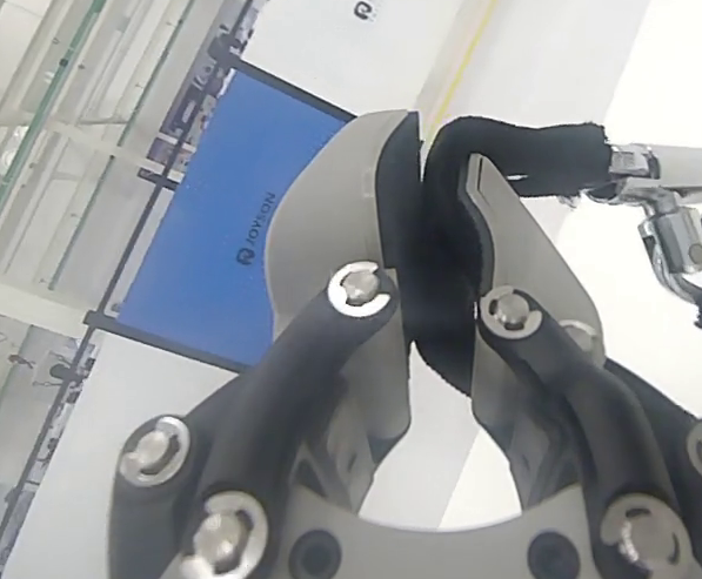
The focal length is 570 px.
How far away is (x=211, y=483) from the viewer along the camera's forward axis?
7.6cm

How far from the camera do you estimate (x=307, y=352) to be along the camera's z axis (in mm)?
87

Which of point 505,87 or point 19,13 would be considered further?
point 19,13

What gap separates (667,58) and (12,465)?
5328 millimetres

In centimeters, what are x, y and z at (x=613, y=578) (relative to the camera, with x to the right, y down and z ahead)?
(2.7, 3.0, 6.1)

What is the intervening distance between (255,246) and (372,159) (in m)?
3.205

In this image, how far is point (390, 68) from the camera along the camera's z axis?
3.142 metres

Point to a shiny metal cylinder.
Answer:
(668,181)

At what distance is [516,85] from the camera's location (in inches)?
90.04

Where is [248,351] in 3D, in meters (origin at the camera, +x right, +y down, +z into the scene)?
(-0.566, 0.336, 3.427)

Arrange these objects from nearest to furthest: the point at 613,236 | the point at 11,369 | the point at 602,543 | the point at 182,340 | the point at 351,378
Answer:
the point at 602,543 < the point at 351,378 < the point at 613,236 < the point at 182,340 < the point at 11,369

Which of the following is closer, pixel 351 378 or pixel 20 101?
pixel 351 378

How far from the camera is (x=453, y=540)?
2.65 inches

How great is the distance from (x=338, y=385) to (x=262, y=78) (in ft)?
10.537

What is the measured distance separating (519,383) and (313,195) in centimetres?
5.3

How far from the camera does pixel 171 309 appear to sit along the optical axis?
3266 millimetres

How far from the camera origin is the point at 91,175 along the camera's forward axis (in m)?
5.124

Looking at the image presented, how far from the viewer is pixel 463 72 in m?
2.978
